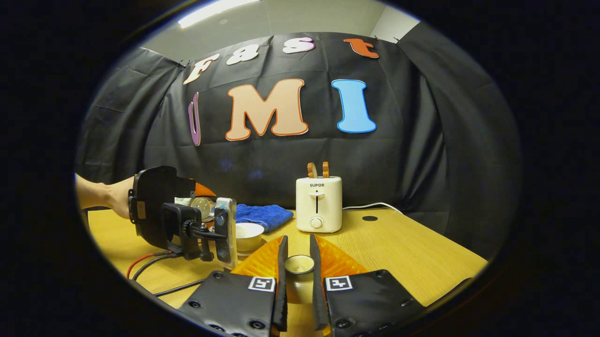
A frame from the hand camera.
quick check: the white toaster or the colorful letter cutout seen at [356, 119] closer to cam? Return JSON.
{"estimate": "white toaster"}
